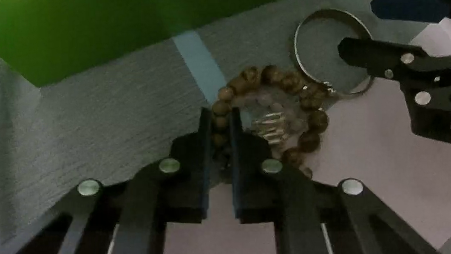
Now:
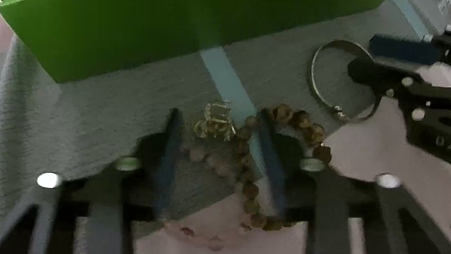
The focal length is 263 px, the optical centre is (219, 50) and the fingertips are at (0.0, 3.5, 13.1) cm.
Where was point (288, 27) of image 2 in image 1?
[266, 2]
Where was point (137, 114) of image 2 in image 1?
[111, 110]
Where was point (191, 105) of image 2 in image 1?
[164, 95]
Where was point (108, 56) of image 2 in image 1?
[78, 54]
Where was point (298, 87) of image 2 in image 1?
[281, 65]
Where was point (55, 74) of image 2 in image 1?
[33, 79]
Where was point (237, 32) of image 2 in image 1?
[211, 13]
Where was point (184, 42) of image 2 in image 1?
[156, 30]
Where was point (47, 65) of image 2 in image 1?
[24, 71]
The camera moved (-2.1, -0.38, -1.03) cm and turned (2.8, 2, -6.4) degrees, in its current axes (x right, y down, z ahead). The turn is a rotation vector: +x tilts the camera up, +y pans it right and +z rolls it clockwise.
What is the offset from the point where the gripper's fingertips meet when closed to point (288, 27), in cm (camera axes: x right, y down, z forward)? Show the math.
Match in image 1: (266, 2)
Lens distortion: small
Corrected for the turn = (266, 2) rotated by (-2.8, -2, 6.4) degrees = (261, 20)
Parallax in x = 261 - 288 = -27 px
Pixels from centre = 261 - 219 = 42 px
Depth = (focal length · move right - pixels from centre · move ahead) / parallax = (263 · (-2.1) - 42 · (-1.03)) / (-27) = (-552.3 - (-43.26)) / (-27) = -509.04 / (-27) = 18.9 cm
Right of the camera = (x - centre x) · depth / focal length = (288 - 219) · 18.9 / 263 = 5.0 cm
Down from the camera = (y - centre y) · depth / focal length = (27 - 50) · 18.9 / 263 = -1.7 cm
From the fingertips = (right, down, depth) - fingertips = (5.0, -1.7, 18.9) - (0.0, 3.5, 13.1) = (5.0, -5.2, 5.8) cm
Between the fingers? no
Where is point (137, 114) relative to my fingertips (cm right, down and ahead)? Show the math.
Match in image 1: (111, 110)
Lens distortion: too large to triangulate
Depth by eye ≈ 13.8 cm
Right of the camera ≈ -4.6 cm
Down from the camera ≈ 3.6 cm
From the fingertips = (right, down, depth) - fingertips = (-4.6, 3.6, 13.8) - (0.0, 3.5, 13.1) = (-4.6, 0.1, 0.7) cm
Between the fingers? maybe
